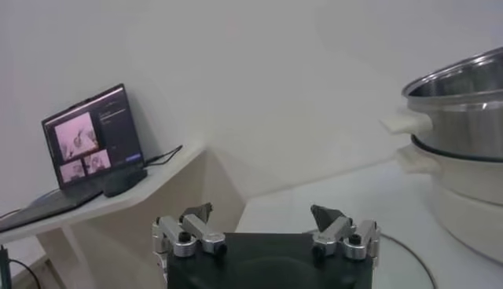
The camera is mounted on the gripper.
> Any idea how wide the cream handle located at (x=416, y=163) is?
A: 1.6 centimeters
B: 3.2 centimeters
B: 3.2 centimeters
> the cream handle located at (x=416, y=163) or the laptop located at (x=91, y=137) nearer to camera
A: the cream handle
B: the laptop
A: the cream handle
